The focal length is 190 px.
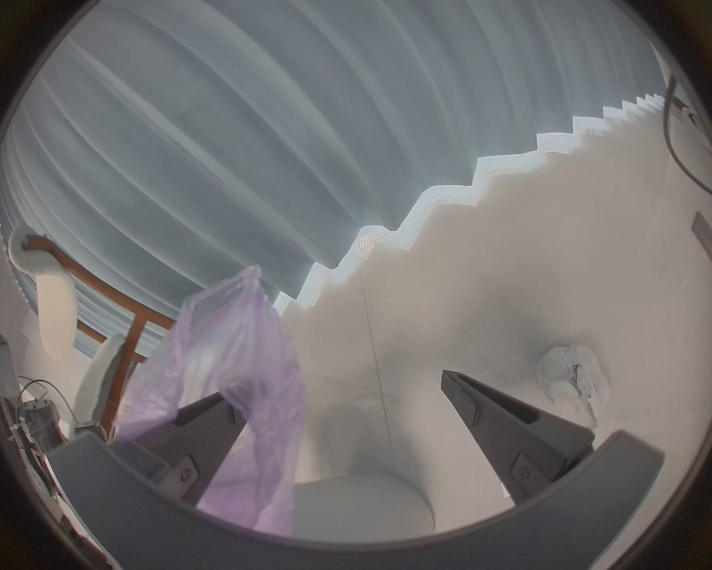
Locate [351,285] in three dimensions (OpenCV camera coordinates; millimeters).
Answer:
(-11, 0, 507)

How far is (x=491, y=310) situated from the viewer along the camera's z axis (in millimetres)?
273

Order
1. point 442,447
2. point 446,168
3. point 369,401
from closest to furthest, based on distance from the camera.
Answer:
point 442,447
point 369,401
point 446,168

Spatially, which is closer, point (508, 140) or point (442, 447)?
point (442, 447)

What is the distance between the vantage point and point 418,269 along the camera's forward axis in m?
0.408

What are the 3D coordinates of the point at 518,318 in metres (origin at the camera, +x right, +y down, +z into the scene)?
(0.249, 0.051, 0.239)

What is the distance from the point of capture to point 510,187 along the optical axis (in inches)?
14.08

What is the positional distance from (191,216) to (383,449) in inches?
25.30

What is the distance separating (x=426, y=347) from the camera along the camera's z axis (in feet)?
1.018

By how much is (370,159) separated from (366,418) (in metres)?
0.498

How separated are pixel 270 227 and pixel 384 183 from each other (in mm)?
340

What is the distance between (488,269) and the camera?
1.013 feet

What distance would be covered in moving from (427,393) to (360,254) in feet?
1.318

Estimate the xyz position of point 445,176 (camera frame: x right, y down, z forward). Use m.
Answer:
(0.226, -0.275, 0.422)

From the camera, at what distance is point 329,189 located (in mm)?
456

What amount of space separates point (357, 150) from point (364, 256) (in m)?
0.279

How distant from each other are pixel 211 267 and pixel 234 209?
24.3cm

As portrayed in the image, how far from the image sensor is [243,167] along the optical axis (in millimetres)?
324

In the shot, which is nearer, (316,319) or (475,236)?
(475,236)

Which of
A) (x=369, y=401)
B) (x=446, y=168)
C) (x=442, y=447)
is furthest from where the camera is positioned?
(x=446, y=168)

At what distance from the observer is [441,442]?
0.722 ft

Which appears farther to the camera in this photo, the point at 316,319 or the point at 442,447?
the point at 316,319

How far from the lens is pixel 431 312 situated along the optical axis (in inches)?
13.32
